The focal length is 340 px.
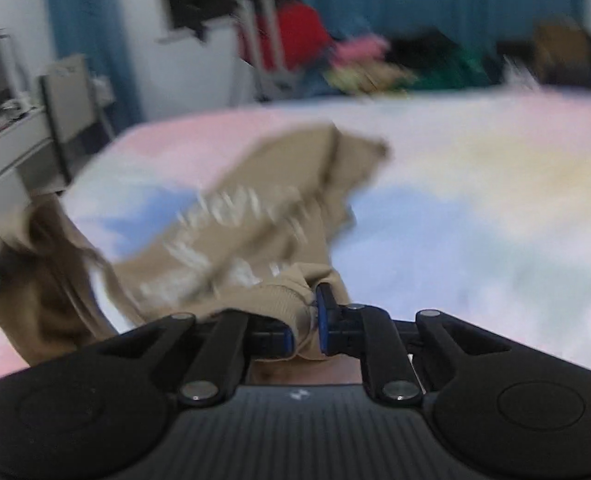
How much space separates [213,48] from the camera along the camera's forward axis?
159.7 cm

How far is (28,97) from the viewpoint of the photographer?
1.287m

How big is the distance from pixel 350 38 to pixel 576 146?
4.023ft

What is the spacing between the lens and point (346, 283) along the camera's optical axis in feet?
1.039

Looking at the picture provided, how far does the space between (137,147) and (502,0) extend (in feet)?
5.752

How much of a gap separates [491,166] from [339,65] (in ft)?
3.655

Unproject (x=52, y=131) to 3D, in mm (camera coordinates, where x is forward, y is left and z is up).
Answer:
(1098, 1002, 420)

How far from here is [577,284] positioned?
0.243 meters

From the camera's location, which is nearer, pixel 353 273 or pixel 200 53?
pixel 353 273

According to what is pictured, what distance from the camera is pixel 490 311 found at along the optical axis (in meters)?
0.261

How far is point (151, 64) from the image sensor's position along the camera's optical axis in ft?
5.486

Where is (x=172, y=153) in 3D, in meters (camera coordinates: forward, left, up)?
(0.613, 0.236, 0.161)

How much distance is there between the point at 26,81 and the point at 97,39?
490mm

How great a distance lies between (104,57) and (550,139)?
210.4 centimetres

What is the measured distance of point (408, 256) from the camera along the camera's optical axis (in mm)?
331

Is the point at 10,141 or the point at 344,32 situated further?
the point at 344,32

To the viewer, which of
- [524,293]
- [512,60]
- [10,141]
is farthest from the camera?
[512,60]

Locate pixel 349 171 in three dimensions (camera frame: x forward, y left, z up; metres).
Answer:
(0.437, -0.070, 0.088)

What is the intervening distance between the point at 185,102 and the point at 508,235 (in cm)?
188.0

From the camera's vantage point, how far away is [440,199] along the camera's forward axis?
388 millimetres

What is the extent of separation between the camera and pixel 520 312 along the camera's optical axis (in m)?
0.249

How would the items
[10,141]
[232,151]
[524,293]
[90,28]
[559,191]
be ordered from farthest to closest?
[90,28] → [10,141] → [232,151] → [559,191] → [524,293]

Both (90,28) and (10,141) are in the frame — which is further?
(90,28)
